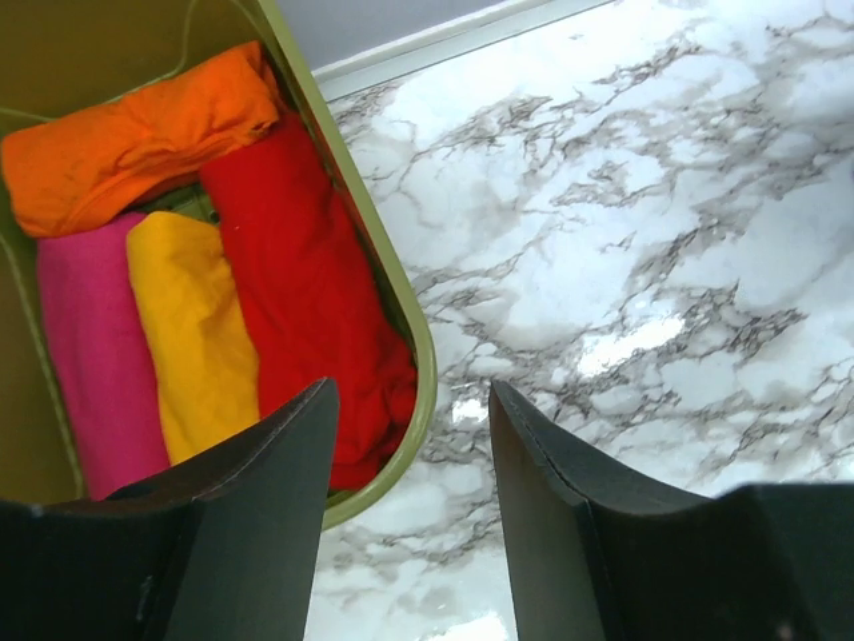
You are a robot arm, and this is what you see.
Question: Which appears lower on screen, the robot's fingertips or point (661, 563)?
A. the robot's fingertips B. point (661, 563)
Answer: B. point (661, 563)

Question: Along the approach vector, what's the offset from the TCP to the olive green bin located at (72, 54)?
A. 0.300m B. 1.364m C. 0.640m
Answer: A. 0.300m

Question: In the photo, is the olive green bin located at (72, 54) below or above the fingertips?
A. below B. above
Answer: B. above

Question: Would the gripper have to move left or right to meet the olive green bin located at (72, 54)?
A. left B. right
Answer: A. left

